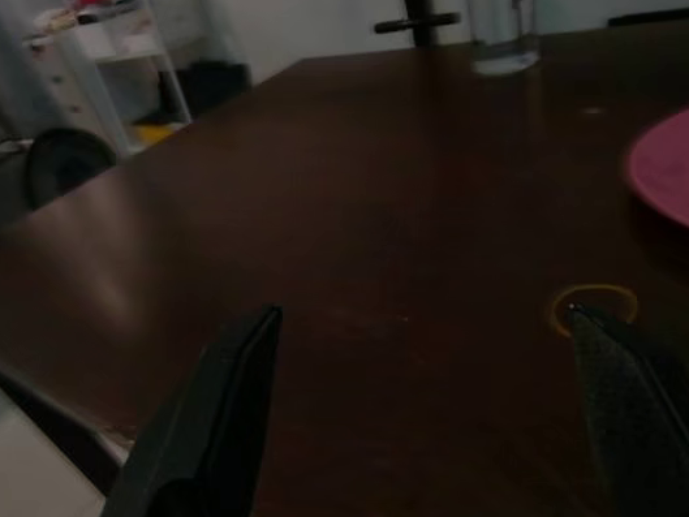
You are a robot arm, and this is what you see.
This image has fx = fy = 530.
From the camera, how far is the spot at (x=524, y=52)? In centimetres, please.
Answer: approx. 62 centimetres
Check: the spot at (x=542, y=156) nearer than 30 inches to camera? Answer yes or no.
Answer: yes
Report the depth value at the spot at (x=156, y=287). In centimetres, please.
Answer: approx. 44 centimetres
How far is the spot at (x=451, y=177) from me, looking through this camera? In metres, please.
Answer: approx. 0.46 metres
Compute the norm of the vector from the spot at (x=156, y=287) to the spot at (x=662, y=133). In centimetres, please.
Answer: approx. 41 centimetres
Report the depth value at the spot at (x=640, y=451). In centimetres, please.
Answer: approx. 8 centimetres
